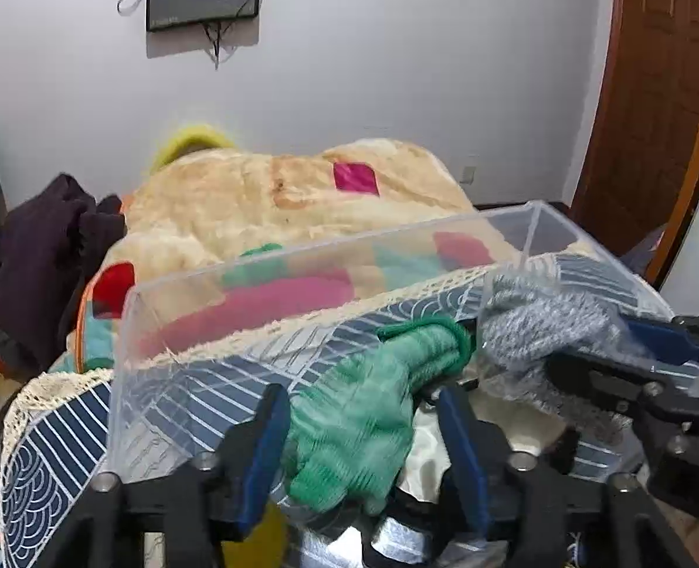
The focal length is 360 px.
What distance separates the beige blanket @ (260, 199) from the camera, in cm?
59 centimeters

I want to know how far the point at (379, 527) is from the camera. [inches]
5 inches

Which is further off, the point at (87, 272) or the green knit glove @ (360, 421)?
the point at (87, 272)

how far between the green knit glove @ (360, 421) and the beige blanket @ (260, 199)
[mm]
522 millimeters

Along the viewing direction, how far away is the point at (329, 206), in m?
0.57 meters

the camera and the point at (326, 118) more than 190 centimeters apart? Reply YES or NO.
NO

